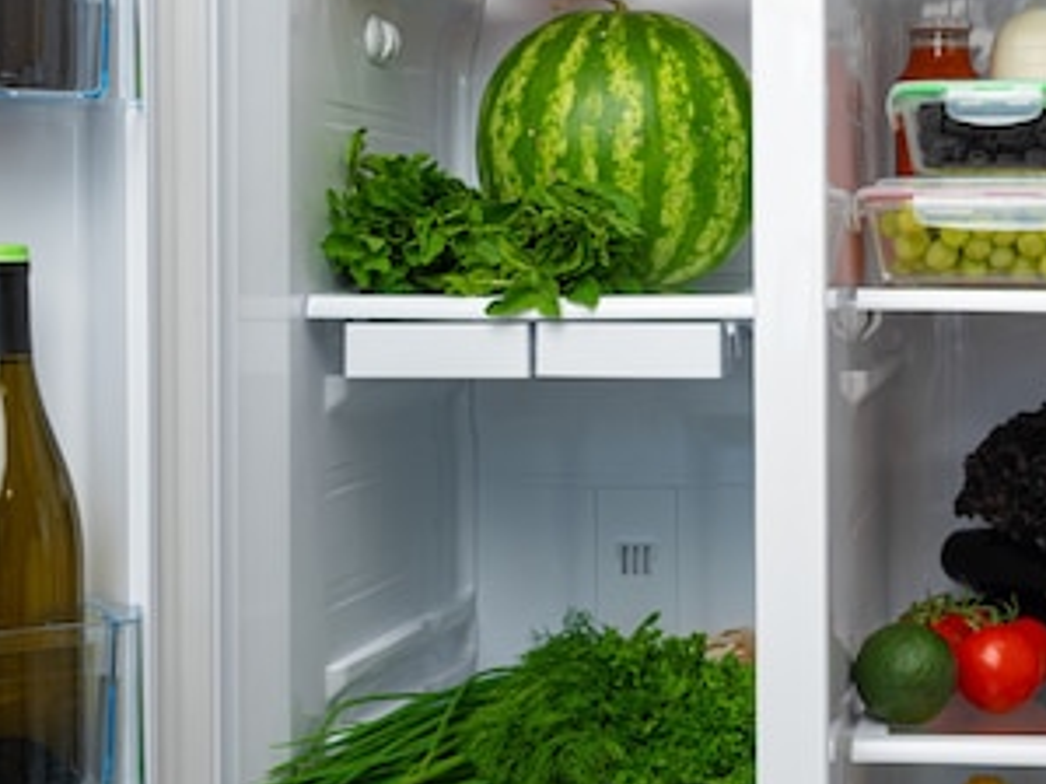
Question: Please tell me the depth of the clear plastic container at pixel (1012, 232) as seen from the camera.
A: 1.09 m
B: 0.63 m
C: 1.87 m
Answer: C

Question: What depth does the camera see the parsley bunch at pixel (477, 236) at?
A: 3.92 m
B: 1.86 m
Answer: B

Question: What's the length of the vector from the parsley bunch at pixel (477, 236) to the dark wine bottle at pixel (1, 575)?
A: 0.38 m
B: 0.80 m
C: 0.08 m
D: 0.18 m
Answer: A

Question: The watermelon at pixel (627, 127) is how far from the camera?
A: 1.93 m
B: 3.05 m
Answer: A

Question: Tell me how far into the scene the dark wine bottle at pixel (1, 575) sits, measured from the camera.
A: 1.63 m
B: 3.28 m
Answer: A

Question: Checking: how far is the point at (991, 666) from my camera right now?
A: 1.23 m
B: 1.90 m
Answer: B

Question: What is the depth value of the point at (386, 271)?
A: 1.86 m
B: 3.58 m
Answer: A

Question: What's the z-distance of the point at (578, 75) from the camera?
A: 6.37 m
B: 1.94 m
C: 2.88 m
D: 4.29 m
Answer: B

